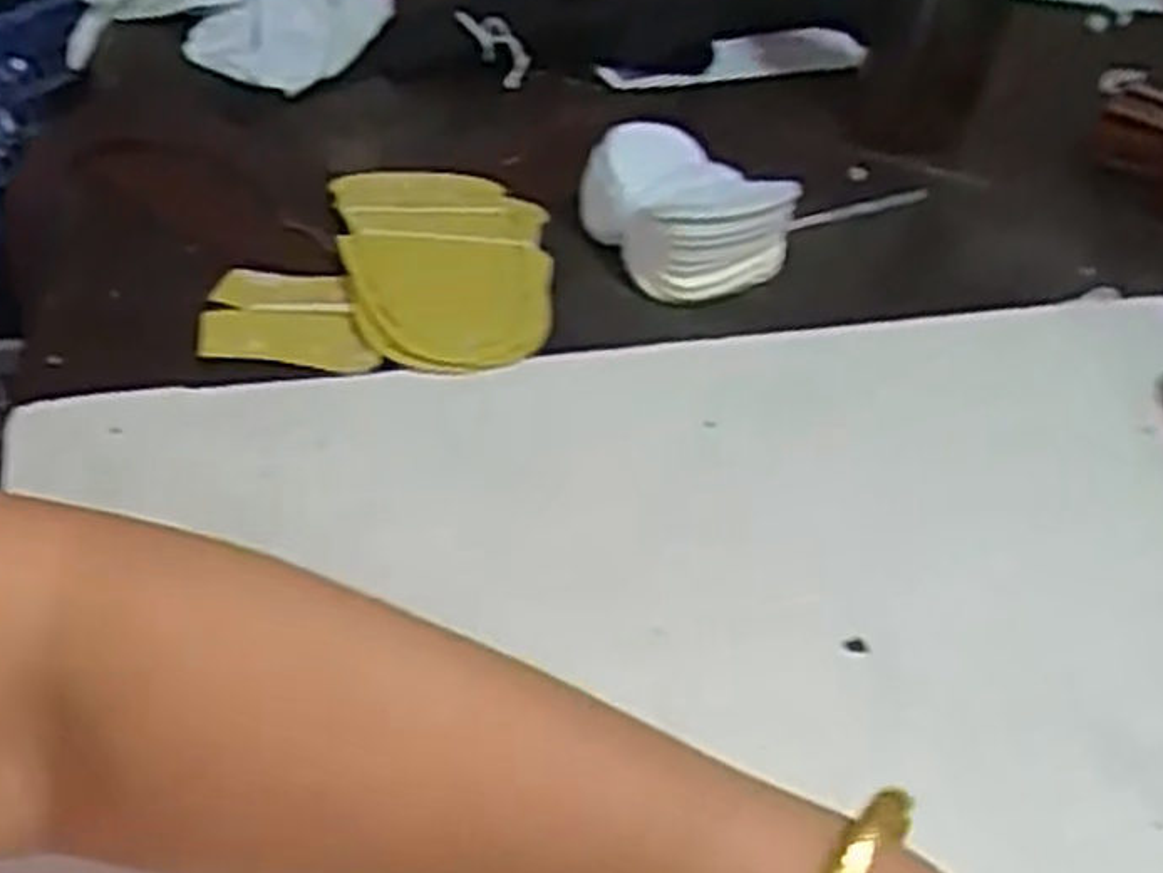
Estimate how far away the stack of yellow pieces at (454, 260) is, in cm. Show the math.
Opposite edges: (342, 269), (552, 269)
Physical span ≈ 10.3 cm
Apparent span = 552 − 342 = 210 px
Focal length ≈ 1240 px
Depth = focal length × physical span / apparent span = 1240 × 10.3 / 210 = 60.8 cm
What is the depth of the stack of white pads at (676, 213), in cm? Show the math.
Opposite edges: (582, 174), (783, 265)
Physical span ≈ 11.4 cm
Apparent span = √((783 − 582)² + (265 − 174)²) = 221 px
Depth = focal length × physical span / apparent span = 1240 × 11.4 / 221 = 64.0 cm
